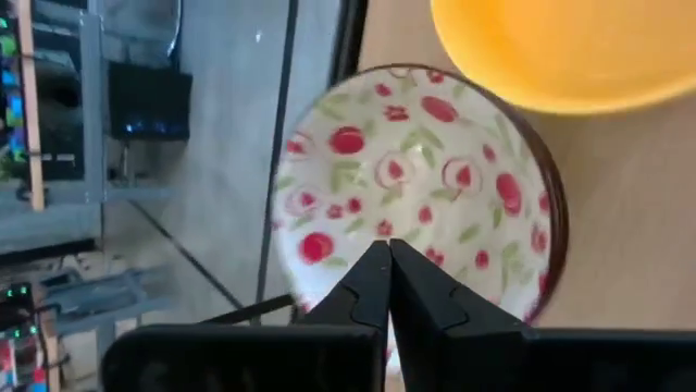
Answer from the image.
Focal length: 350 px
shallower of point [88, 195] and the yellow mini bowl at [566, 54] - the yellow mini bowl at [566, 54]
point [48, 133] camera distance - 215 cm
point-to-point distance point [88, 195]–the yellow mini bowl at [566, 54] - 293 cm
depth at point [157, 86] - 232 cm
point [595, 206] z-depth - 17 cm
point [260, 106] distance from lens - 177 cm
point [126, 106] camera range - 224 cm
